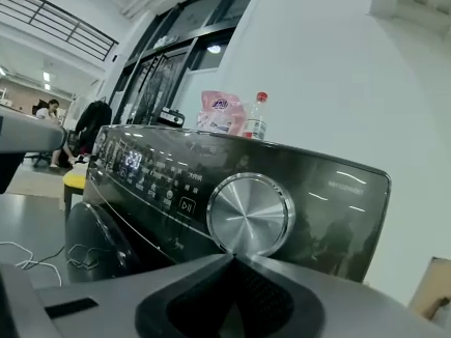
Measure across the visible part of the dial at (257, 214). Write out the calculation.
True size: about 6.2 cm
Edges: (206, 214), (293, 214)
Size in the image = 293 - 206 = 87 px
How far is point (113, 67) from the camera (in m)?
2.504
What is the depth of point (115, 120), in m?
2.384
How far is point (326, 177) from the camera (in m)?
0.107
